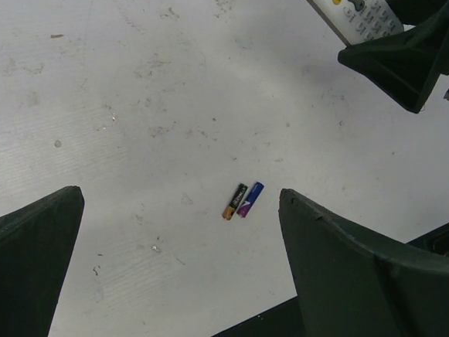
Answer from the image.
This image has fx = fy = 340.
**Which side edge of the image does the purple battery near (257, 188) fail to be nearer to than the remote control, right or left?**
Right

**If someone behind the camera can't find the remote control, should I say check to the left or right of the purple battery near (257, 188)?**
Right

**With y measured upward from the image's bottom edge, which of the remote control or the purple battery near (257, 188) comes first when sorting by y descending?**
The remote control

**A horizontal line sweeps down the photo from the top edge. Which of the remote control or the purple battery near (257, 188) does it touch first?**
The remote control

